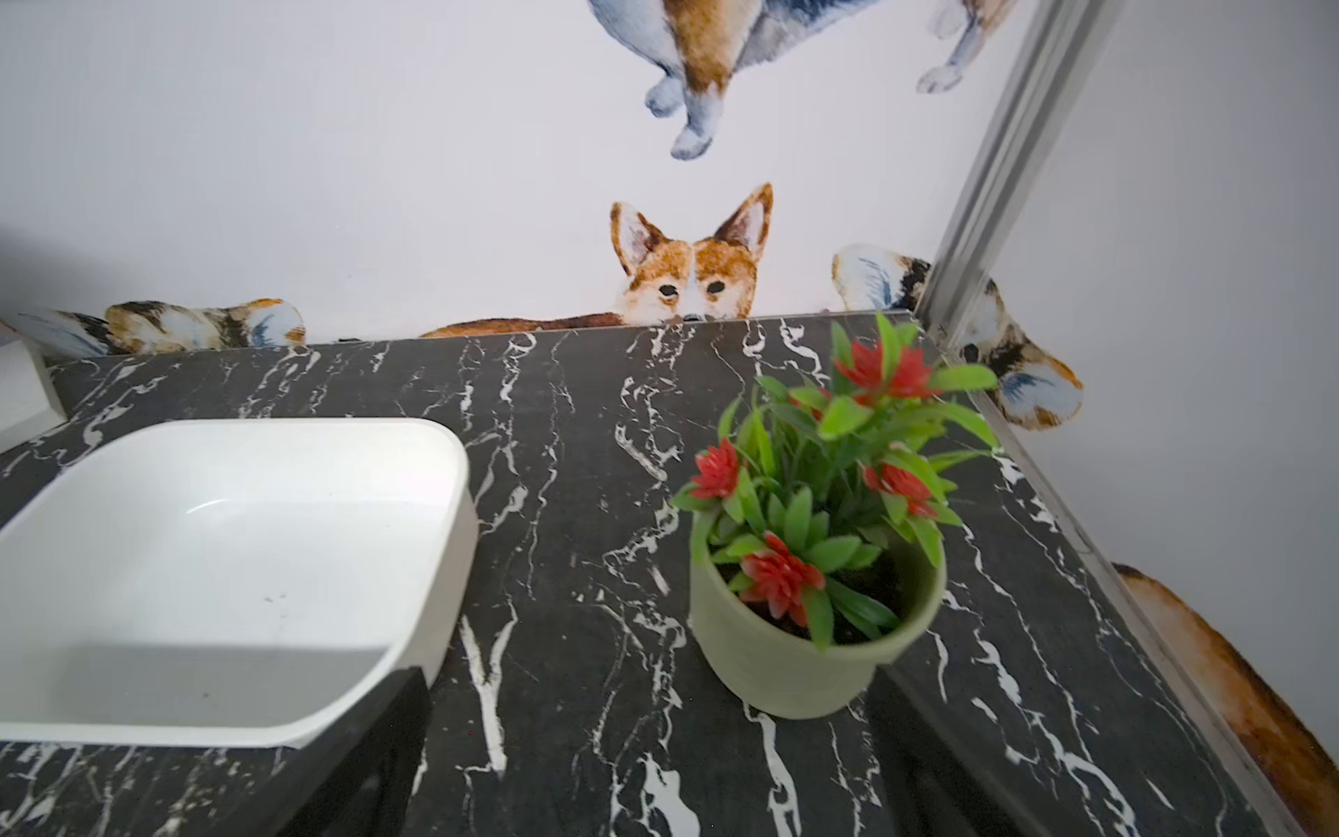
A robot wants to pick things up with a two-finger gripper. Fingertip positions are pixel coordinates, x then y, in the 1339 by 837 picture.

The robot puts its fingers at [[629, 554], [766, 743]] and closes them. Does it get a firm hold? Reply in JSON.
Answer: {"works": false, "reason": "misses"}

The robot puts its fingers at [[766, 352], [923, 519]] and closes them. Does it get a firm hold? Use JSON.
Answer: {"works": true}

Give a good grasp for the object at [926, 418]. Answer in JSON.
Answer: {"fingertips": [[770, 373], [954, 497]]}

